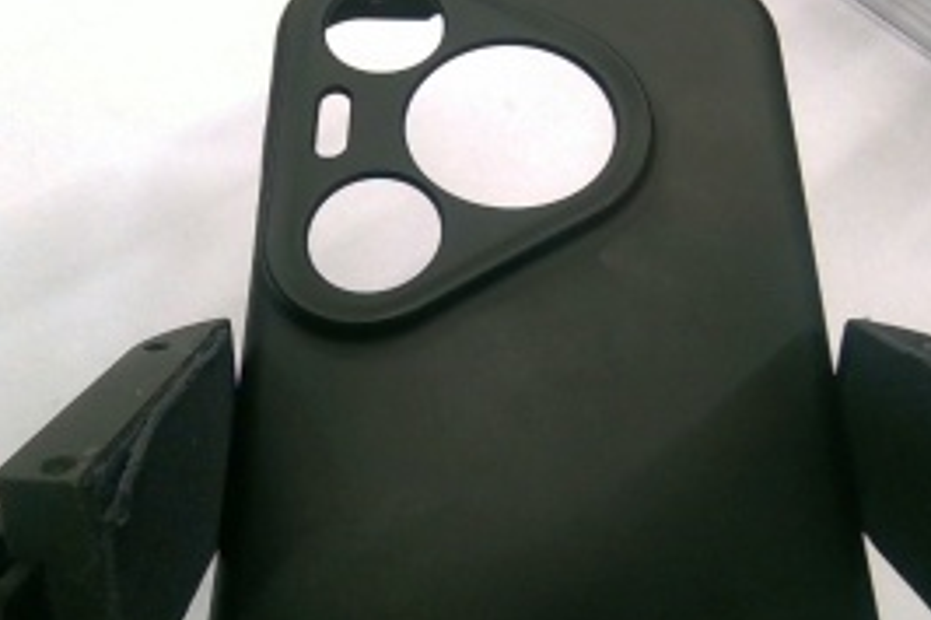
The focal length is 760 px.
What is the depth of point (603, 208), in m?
0.095
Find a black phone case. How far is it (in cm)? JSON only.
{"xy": [544, 565], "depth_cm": 8.3}
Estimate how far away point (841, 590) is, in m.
0.082
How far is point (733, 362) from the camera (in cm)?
9.0
